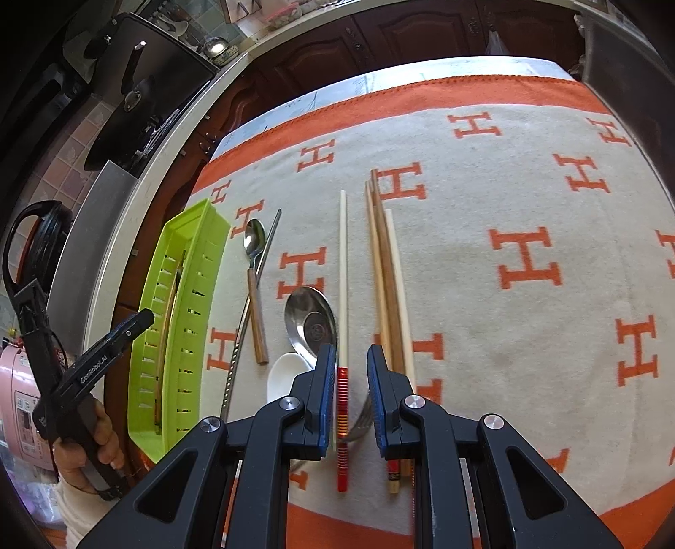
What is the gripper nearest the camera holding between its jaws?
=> It doesn't appear to be holding anything.
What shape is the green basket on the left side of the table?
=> Long and rectangular
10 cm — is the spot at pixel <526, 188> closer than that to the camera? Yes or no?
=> no
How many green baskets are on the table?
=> One
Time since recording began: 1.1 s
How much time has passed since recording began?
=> 1.1 s
